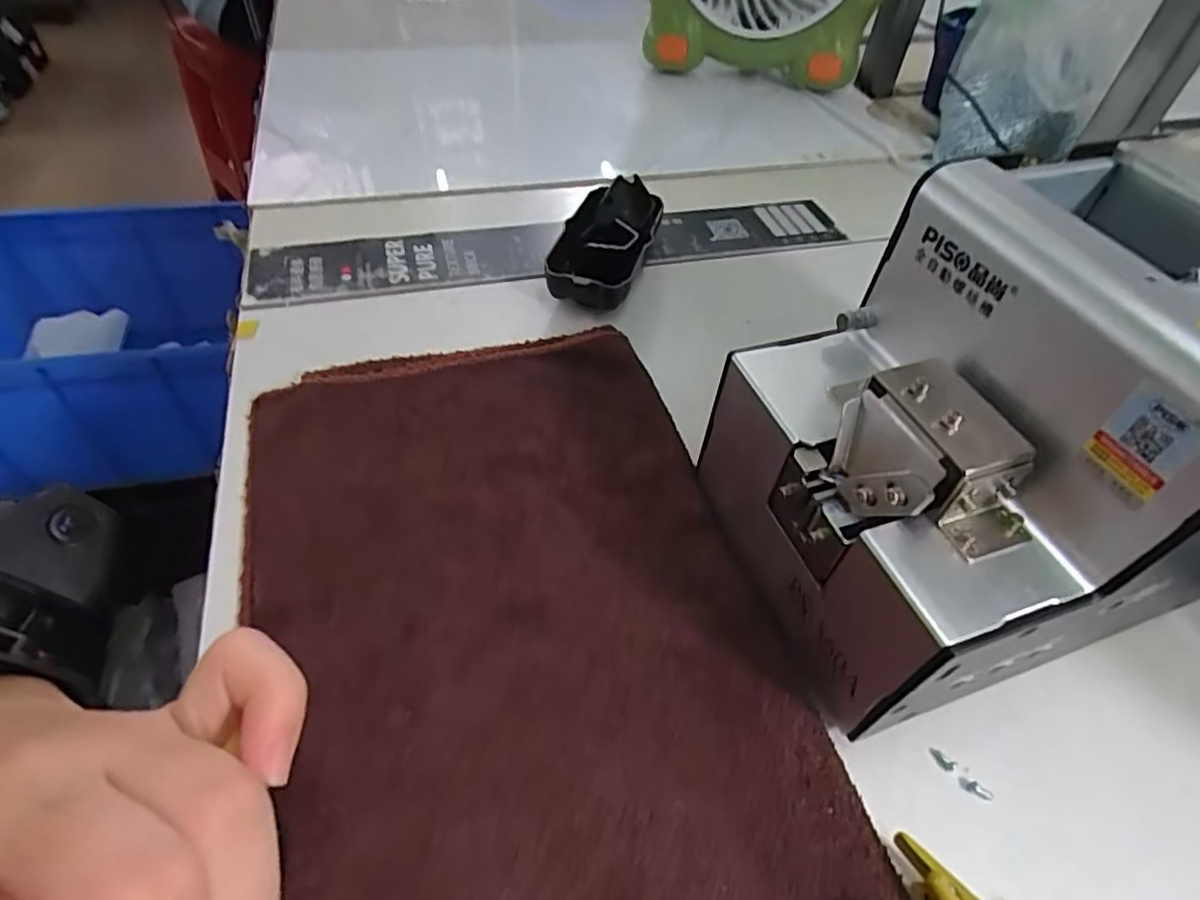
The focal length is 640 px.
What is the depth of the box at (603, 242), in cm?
39.3
